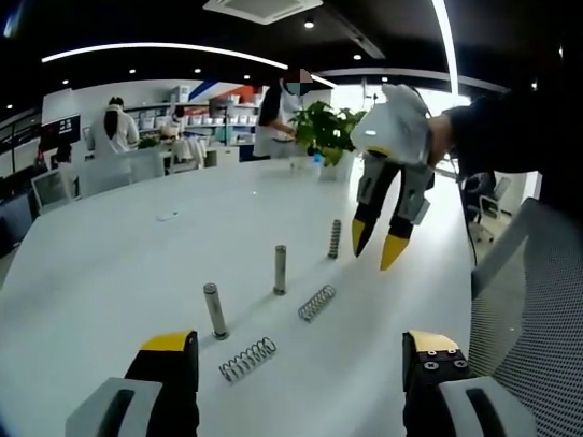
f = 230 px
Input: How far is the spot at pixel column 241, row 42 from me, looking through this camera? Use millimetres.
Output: 2996mm
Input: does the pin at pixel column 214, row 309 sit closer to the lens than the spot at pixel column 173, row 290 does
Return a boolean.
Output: true
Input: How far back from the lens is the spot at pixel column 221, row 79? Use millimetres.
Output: 3662mm
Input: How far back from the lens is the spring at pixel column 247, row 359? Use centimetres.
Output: 16.3cm
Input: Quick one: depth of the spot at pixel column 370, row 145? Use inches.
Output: 7.8in
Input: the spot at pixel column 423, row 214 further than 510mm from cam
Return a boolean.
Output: false
